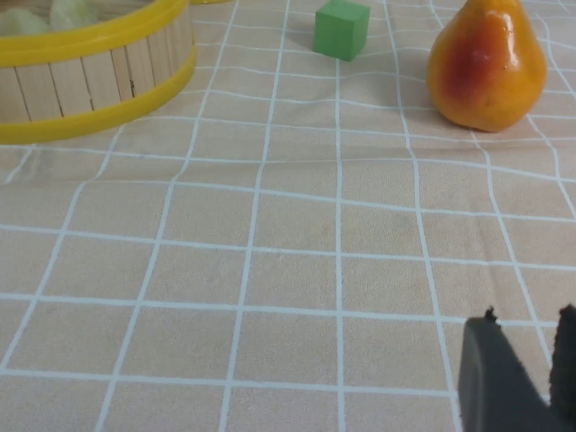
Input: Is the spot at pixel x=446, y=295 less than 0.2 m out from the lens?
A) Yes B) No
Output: B) No
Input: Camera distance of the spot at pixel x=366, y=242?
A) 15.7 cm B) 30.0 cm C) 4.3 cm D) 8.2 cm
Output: B) 30.0 cm
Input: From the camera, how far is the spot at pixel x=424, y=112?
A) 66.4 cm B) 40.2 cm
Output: B) 40.2 cm
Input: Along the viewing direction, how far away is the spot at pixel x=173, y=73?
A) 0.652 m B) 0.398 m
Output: B) 0.398 m
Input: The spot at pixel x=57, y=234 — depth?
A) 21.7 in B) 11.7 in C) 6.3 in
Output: B) 11.7 in
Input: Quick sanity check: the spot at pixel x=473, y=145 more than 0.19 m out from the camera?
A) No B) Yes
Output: B) Yes
